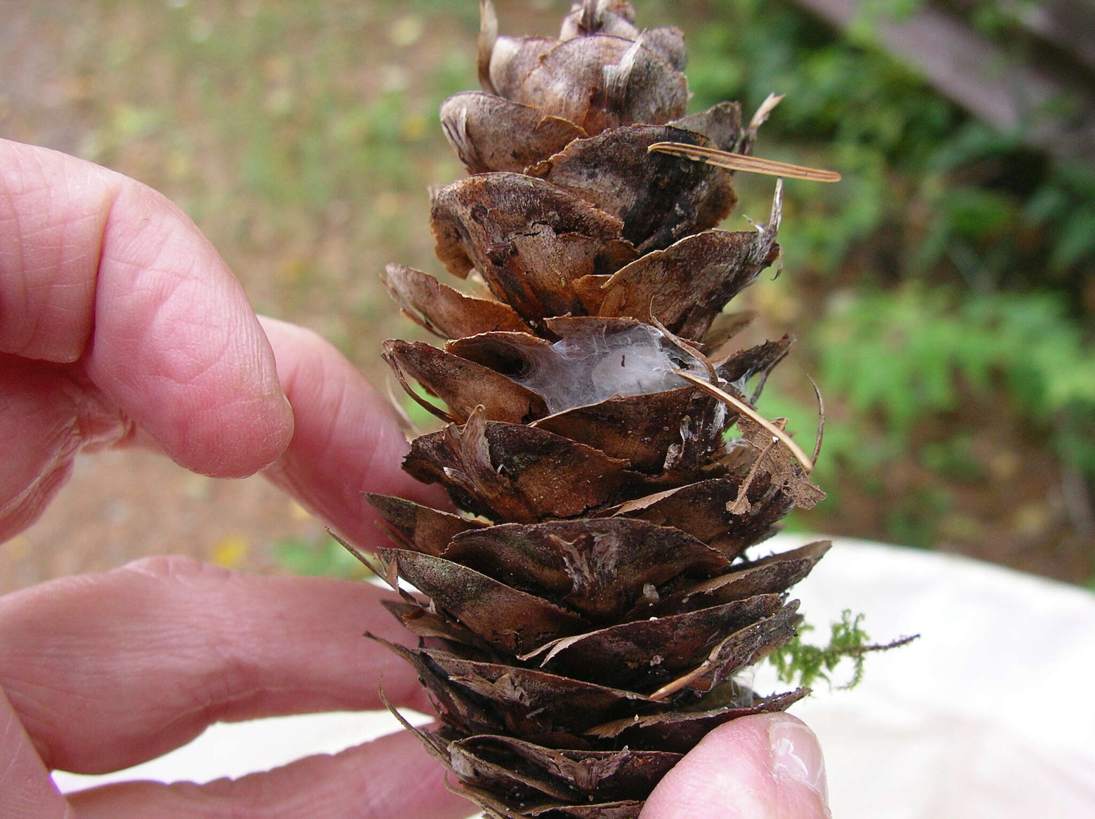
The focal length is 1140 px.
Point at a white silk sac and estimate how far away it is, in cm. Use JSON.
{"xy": [604, 366], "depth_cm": 10.3}
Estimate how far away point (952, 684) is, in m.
0.178
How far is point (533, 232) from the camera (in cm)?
10.2
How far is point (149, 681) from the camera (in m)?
0.138
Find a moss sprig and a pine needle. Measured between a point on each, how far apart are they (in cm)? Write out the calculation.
Moss sprig: at (830, 655), depth ≈ 12.2 cm
Pine needle: at (742, 162), depth ≈ 10.6 cm
Offset in the image plane ≈ 5.1 cm
Depth offset = 12.2 - 10.6 = 1.6 cm
Total distance = sqrt(offset in the image plane^2 + depth offset^2) = sqrt(5.1^2 + 1.6^2) = 5.3 cm
